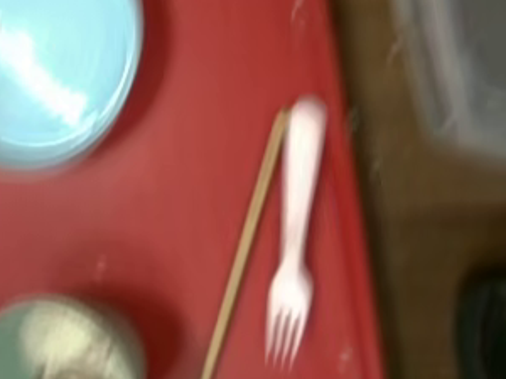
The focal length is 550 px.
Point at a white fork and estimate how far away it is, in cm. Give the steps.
Pixel: (290, 287)
Opposite edges: (283, 364), (310, 99)
Span in pixels = √((310 - 283)² + (364 - 99)²) = 266 px
True span ≈ 17.3 cm
Distance from the camera = focal length × true span / span in pixels = 550 × 17.3 / 266 = 35.8 cm
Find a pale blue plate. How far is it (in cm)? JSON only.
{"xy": [24, 12], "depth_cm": 38.6}
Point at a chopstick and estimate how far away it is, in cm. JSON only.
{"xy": [272, 152], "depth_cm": 34.8}
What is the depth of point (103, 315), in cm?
36.8
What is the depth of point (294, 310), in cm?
34.6
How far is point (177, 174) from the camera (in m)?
0.368
